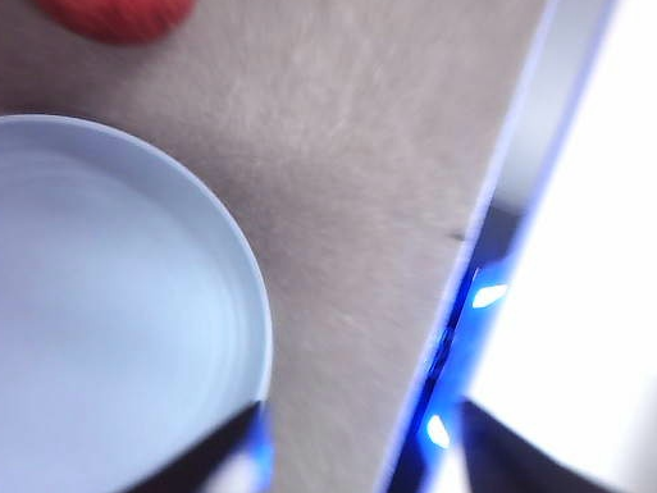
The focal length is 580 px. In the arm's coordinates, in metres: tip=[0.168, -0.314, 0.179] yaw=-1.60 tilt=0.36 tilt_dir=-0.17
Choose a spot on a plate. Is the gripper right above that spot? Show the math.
Plate: pixel (109, 331)
Where the gripper would land: (347, 361)
Error right in the image: about -0.111 m
Error up in the image: about 0.017 m
Image right, in the arm's axes = (cos(yaw), sin(yaw)) = (cos(-1.60), sin(-1.60)) = (-0.029, -1.000)
Image up, in the arm's axes = (-sin(yaw), cos(yaw)) = (1.000, -0.029)
Move = error right * image right + error up * image up = -0.111 * (-0.029, -1.000) + 0.017 * (1.000, -0.029) = (0.020, 0.111) m
Target = tip + move = (0.168, -0.314) + (0.020, 0.111) = (0.188, -0.203) m
Distance to move = sqrt(0.020^2 + 0.111^2) = 0.113 m
Lined up (within 0.02 m)? 0.113 >= 0.02, so no
